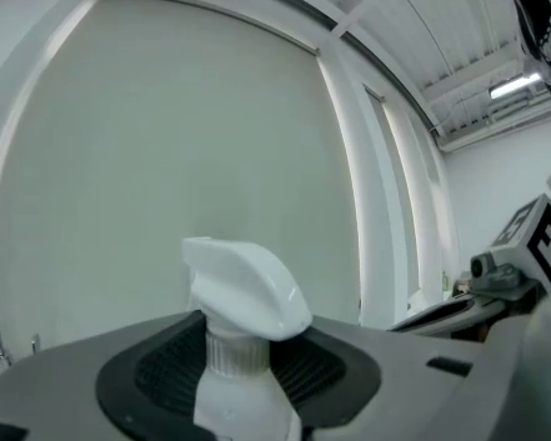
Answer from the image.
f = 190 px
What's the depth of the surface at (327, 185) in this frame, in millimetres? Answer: About 961 millimetres.
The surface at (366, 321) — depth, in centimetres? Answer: Roughly 97.8 centimetres from the viewpoint.
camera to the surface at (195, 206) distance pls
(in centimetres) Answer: Roughly 56.5 centimetres.
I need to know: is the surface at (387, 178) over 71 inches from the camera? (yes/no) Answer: no
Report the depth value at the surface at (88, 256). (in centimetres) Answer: It's about 35.7 centimetres away.
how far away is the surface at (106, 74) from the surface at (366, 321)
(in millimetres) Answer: Roughly 1696 millimetres.
